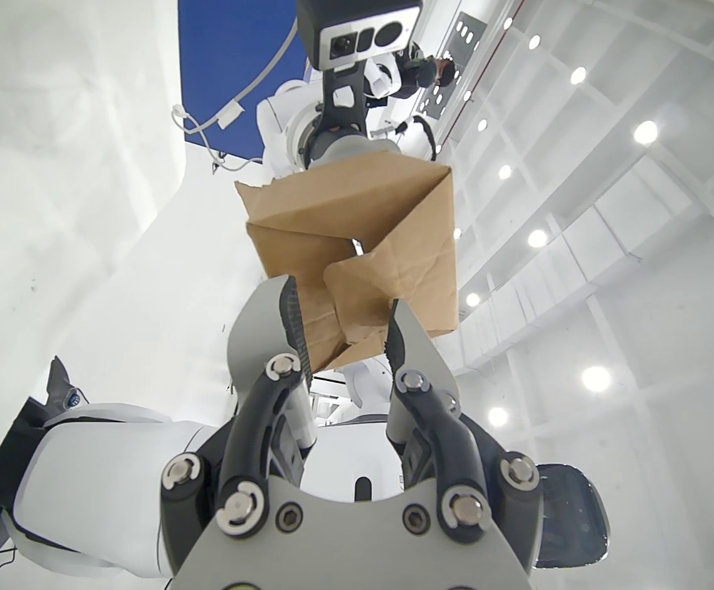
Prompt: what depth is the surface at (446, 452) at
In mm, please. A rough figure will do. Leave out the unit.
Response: 68

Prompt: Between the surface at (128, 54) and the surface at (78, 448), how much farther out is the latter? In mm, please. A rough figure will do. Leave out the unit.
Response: 56

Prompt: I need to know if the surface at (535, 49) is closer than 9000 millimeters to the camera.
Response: yes

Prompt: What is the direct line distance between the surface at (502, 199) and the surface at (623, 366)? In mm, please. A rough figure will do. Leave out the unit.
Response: 3630

